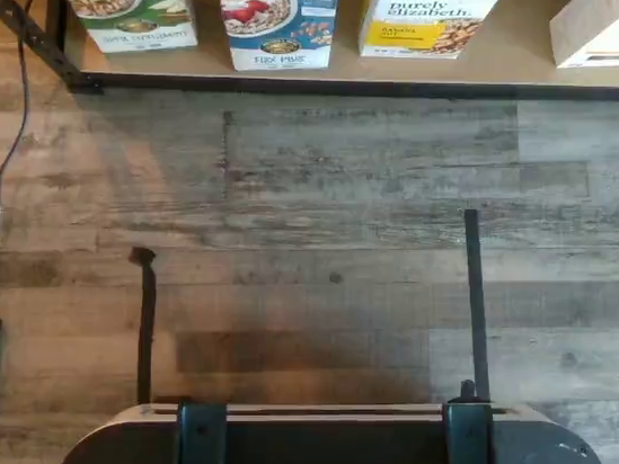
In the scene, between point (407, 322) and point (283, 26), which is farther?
point (407, 322)

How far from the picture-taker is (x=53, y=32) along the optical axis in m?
0.864

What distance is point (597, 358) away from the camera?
0.953 m

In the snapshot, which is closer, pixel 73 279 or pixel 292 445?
pixel 292 445

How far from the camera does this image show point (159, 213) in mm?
960

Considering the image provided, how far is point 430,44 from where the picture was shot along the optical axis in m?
0.857

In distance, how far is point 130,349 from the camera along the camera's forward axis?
94.3 cm

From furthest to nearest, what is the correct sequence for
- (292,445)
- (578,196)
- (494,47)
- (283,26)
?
(578,196) > (494,47) > (283,26) > (292,445)

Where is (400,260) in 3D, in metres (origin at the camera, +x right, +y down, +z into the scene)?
(0.129, 0.041, 0.960)

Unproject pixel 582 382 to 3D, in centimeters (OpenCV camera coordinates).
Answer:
(37.9, 20.9, 94.9)

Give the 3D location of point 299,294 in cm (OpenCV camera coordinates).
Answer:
(-1.4, 8.8, 95.3)

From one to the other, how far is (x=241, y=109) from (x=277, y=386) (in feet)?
1.296

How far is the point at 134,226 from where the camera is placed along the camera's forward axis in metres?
0.958

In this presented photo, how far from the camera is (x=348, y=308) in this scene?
3.126ft

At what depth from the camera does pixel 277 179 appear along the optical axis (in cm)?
96.7

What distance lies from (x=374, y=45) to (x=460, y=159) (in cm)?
21.9

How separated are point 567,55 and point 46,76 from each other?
0.717m

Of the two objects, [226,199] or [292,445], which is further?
[226,199]

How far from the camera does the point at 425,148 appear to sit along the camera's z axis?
976 millimetres

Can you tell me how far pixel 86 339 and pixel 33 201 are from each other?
0.208 m

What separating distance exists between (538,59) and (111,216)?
0.625 metres

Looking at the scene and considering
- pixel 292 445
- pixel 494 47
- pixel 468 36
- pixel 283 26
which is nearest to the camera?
pixel 292 445

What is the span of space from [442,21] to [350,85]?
0.175 m
